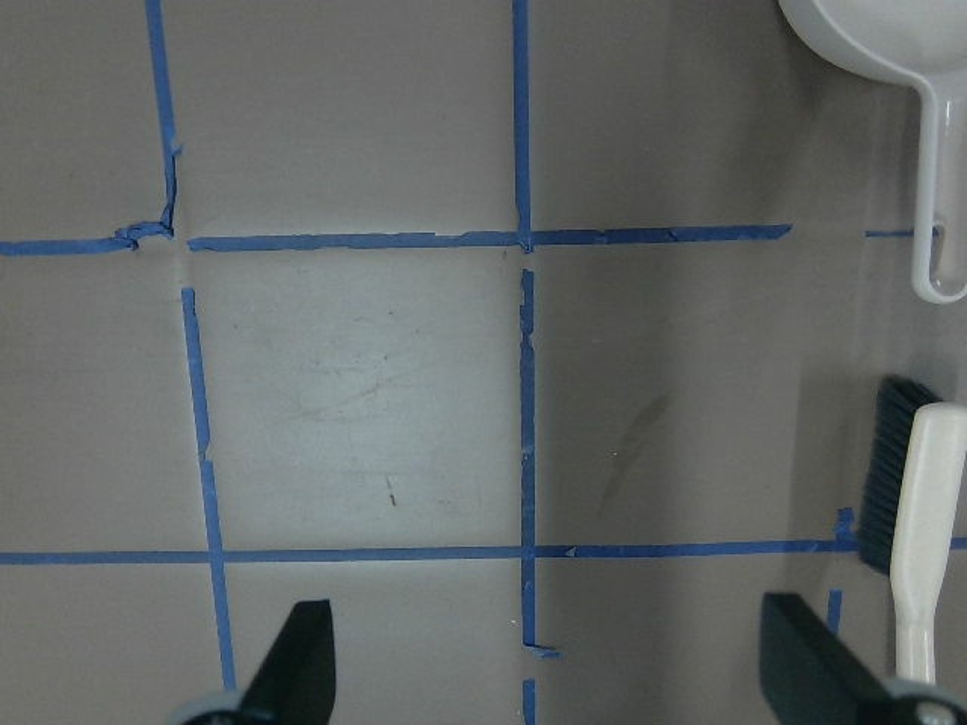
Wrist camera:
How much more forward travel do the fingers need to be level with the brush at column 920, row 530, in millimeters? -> 310 millimeters along the approach axis.
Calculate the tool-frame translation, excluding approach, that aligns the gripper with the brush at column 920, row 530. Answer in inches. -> It's 11.0 inches to the right and 3.6 inches down in the gripper's frame.
